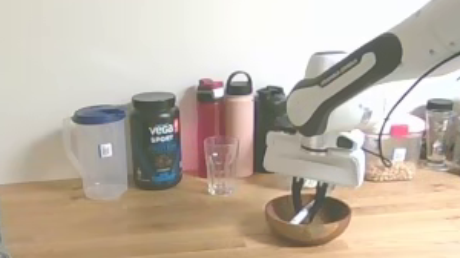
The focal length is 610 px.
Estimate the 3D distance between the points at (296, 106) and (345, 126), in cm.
9.5
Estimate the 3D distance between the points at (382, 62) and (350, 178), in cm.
33.6
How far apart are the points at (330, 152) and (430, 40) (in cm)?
35.1
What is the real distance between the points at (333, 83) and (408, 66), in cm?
12.3
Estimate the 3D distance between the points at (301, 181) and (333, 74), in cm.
31.2
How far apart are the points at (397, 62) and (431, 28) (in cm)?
6.2
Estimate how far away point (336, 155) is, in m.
1.19
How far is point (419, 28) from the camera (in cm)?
87.3
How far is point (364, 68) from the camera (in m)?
0.93
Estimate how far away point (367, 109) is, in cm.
105.6
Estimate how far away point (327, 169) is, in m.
1.21
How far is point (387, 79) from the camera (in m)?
0.92
